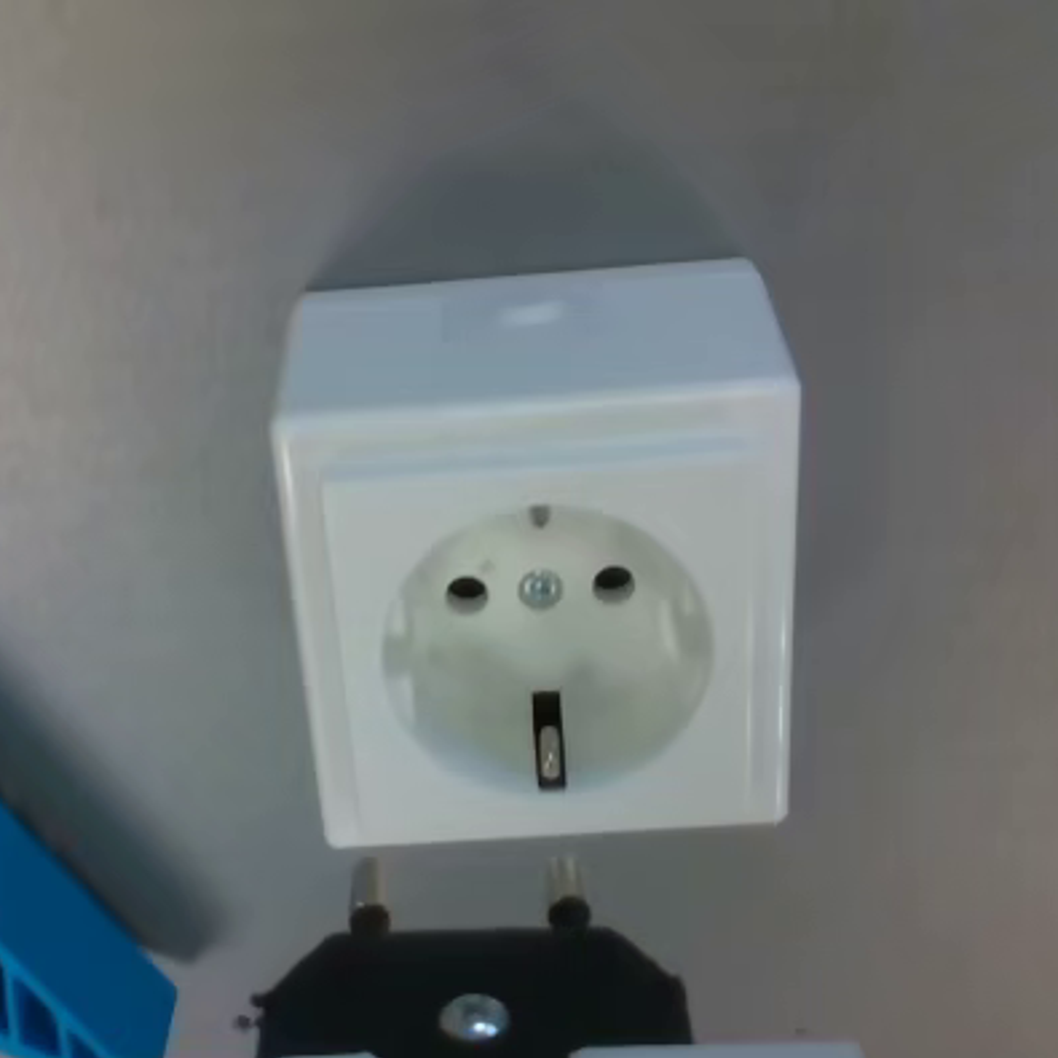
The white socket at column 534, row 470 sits 18.6 cm from the camera.
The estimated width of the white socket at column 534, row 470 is 5.9 cm.
